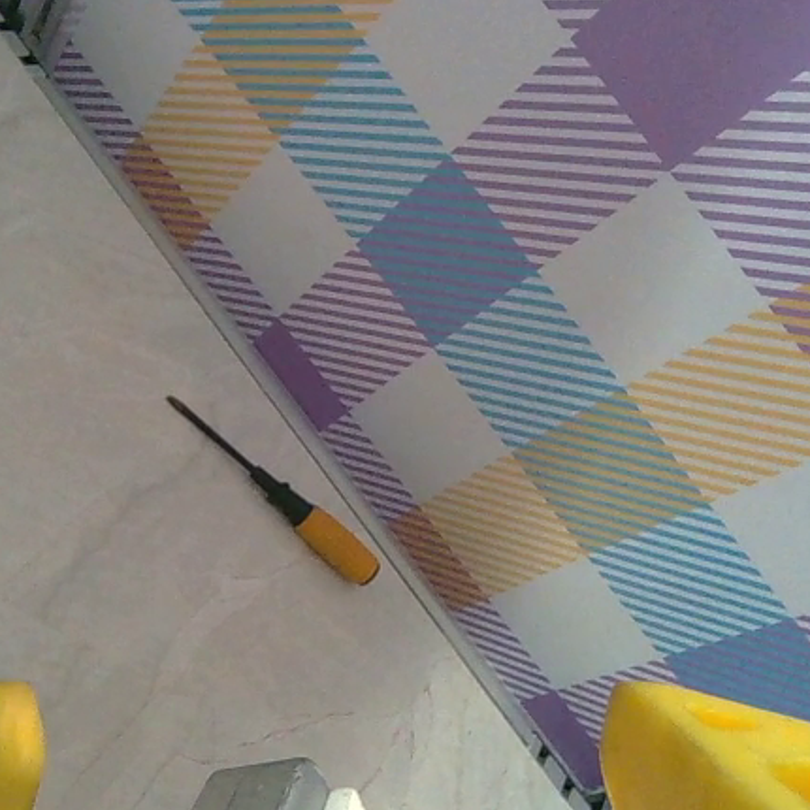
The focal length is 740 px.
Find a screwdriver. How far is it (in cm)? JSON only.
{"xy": [319, 530], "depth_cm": 43.7}
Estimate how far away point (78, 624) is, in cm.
33.7
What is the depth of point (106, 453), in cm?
38.8
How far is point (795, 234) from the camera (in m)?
0.369
